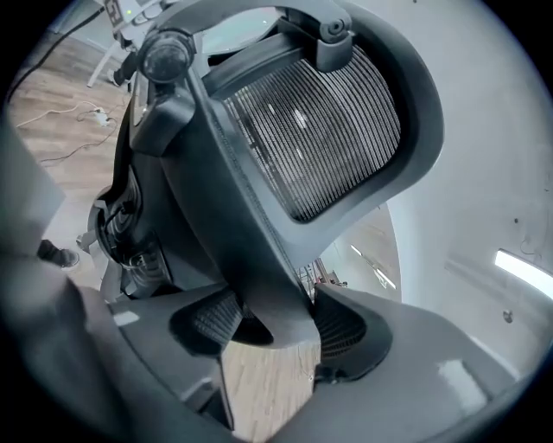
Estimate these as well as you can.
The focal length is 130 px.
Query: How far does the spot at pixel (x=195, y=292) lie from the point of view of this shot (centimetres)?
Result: 7.6 centimetres
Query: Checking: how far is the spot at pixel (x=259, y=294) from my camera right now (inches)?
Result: 3.8 inches
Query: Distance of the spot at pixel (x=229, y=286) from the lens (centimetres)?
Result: 9.4 centimetres
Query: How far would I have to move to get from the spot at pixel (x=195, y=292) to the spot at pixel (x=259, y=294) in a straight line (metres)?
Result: 0.048 metres
